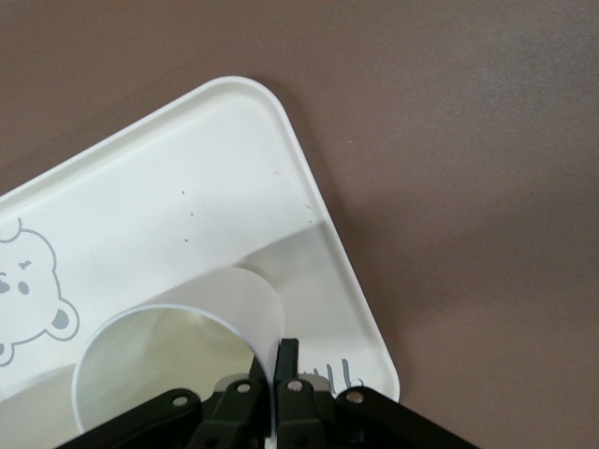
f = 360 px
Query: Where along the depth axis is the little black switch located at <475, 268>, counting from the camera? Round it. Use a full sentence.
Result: I'd need a view that shows the little black switch, and this one doesn't.
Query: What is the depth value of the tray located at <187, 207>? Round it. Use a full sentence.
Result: Judging by eye, the tray located at <187, 207> is 22cm from the camera.
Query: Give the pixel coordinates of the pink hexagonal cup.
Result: There isn't a pink hexagonal cup in this view.
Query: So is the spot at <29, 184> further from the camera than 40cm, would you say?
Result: No
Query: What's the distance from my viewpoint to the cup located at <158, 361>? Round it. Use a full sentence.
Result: The distance between the lens and the cup located at <158, 361> is 17cm.
